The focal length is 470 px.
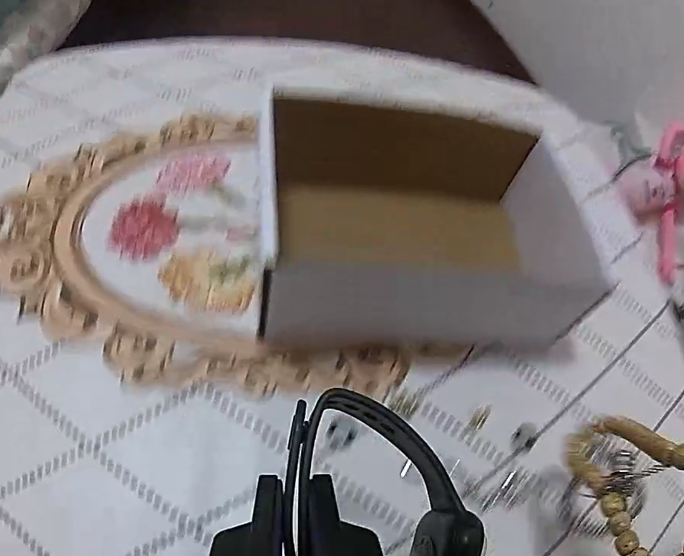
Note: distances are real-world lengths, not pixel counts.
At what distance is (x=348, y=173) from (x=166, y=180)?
115 mm

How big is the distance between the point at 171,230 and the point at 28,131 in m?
0.167

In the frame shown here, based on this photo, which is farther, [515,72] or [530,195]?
[515,72]

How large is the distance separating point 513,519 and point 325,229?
0.194 metres

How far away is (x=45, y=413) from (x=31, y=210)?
13.9cm

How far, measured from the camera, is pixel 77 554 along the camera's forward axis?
15.7cm

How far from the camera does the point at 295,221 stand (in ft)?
0.911

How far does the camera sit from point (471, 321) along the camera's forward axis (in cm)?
23.5

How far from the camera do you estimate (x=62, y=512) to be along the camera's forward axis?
0.542ft

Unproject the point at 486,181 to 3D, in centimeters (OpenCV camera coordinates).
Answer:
(10.0, -6.9, 31.1)

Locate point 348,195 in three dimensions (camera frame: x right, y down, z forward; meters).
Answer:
(0.005, -0.053, 0.298)

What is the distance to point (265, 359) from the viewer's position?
228 mm

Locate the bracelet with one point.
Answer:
(615, 499)

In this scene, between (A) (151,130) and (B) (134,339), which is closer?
(B) (134,339)

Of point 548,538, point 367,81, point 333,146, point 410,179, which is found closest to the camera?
point 548,538

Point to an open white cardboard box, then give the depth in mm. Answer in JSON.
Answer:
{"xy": [408, 227], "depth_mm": 293}

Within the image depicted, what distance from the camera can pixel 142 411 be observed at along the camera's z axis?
201 millimetres

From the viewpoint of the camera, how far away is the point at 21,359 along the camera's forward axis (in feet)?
0.656

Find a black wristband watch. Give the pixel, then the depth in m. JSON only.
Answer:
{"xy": [447, 551], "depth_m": 0.089}

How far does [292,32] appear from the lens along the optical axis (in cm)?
126.6
